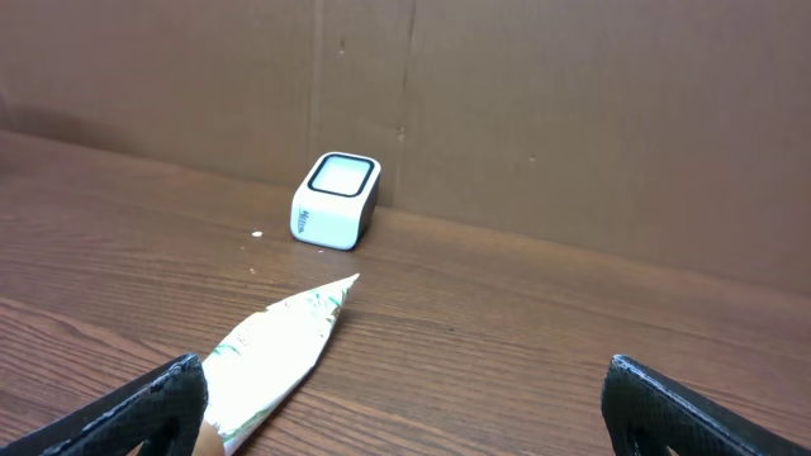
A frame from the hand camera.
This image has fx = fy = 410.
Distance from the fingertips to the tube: 230 mm.
